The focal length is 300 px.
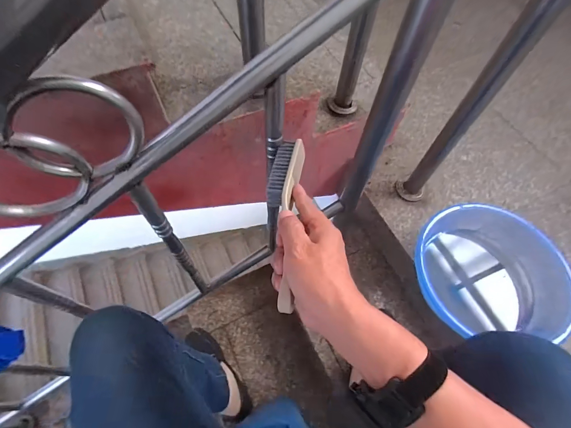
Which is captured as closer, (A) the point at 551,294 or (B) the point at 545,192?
(A) the point at 551,294

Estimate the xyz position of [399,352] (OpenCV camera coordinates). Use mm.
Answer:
(101, 122, 262)

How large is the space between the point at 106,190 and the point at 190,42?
52.4cm

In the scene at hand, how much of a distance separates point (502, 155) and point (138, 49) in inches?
40.95

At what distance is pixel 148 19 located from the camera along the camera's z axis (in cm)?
71.7

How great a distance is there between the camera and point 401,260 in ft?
2.857

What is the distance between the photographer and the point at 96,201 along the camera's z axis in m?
0.346

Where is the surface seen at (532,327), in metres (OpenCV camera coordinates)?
(0.552, 0.255, 0.662)

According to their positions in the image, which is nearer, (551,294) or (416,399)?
(416,399)

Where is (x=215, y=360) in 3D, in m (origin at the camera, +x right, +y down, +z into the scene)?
(-0.184, 0.388, 0.782)

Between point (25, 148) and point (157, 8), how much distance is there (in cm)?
69.1

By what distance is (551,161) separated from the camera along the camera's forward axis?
93.5cm

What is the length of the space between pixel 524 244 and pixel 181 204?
0.814 metres

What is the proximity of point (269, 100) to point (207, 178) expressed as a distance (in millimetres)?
382

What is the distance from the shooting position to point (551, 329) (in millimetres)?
628

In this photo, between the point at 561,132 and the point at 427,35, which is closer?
the point at 427,35

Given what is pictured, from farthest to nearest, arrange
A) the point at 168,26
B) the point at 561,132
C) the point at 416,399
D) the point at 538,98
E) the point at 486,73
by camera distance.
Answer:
the point at 538,98 → the point at 561,132 → the point at 168,26 → the point at 486,73 → the point at 416,399

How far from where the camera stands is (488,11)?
43.78 inches

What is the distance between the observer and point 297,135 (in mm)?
722

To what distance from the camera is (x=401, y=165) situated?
0.911 metres

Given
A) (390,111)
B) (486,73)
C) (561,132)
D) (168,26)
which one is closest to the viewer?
(390,111)

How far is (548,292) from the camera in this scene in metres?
0.640

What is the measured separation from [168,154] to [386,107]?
1.077 ft
